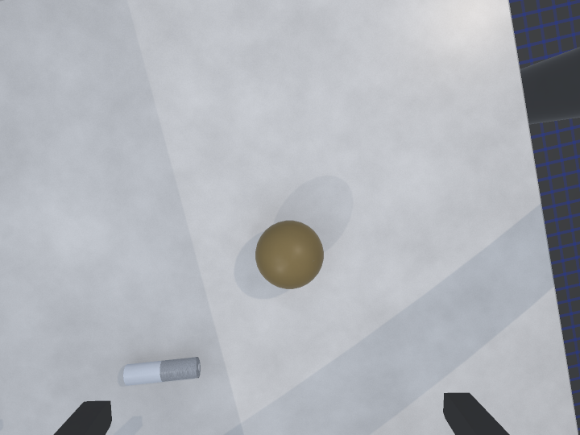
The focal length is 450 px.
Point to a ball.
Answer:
[289, 254]

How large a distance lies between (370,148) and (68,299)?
30.2cm

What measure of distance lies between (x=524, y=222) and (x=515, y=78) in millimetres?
126

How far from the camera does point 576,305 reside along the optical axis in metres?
1.367

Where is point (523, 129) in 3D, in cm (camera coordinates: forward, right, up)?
(39.0, 20.4, 7.7)

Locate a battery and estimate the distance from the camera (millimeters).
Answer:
(162,370), 395 millimeters

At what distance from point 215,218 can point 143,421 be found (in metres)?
0.205

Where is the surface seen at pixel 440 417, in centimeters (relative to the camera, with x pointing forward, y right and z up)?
(42.4, 14.3, -19.0)

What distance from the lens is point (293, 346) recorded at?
1.353 ft

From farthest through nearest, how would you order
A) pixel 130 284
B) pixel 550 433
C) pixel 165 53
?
1. pixel 550 433
2. pixel 130 284
3. pixel 165 53

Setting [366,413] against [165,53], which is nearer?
[165,53]

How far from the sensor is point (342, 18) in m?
0.375

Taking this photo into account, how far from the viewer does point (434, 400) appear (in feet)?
1.383

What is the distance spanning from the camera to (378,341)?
1.355ft

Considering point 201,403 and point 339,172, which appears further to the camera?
point 201,403

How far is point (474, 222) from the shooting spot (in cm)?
40.0

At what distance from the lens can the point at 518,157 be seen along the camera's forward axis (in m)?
0.393

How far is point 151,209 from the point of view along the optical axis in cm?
39.4

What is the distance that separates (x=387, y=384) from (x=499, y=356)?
0.108 m
